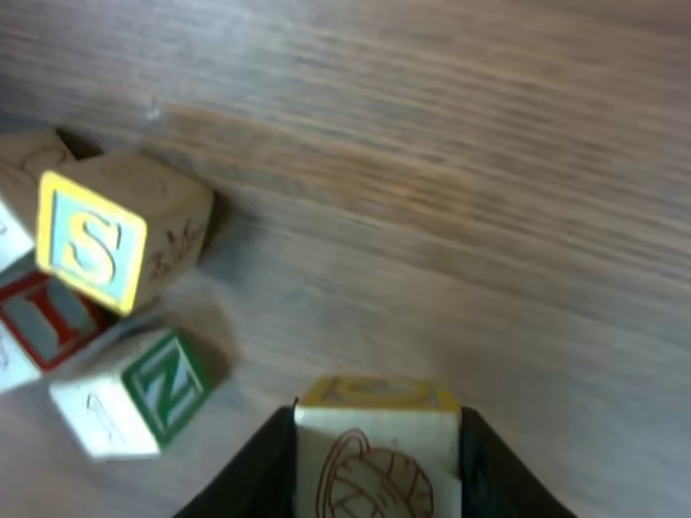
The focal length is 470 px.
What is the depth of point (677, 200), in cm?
11.0
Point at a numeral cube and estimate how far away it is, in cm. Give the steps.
Location: (377, 425)
Opposite edges: (297, 447), (458, 447)
Apparent size = 458 − 297 = 161 px
True size ≈ 2.8 cm
Depth = focal length × true size ÷ apparent size = 470 × 2.8 ÷ 161 = 8.2 cm
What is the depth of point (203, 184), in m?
0.136
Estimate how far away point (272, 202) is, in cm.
13.3
